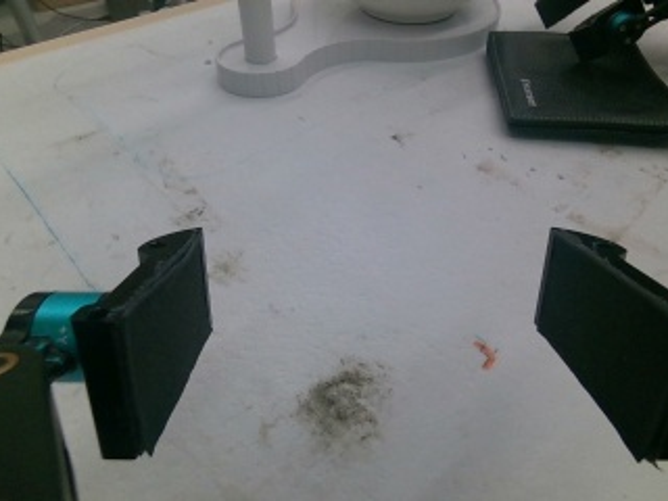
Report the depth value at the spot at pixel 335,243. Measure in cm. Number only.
19.9

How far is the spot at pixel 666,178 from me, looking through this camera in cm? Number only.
23.5

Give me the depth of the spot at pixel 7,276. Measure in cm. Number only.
18.2

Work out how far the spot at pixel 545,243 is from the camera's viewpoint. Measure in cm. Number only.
20.1

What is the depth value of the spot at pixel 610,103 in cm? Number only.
26.0

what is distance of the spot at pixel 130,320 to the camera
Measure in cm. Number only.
7.0

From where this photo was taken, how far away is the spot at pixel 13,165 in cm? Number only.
23.4

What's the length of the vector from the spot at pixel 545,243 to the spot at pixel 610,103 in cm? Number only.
12.1

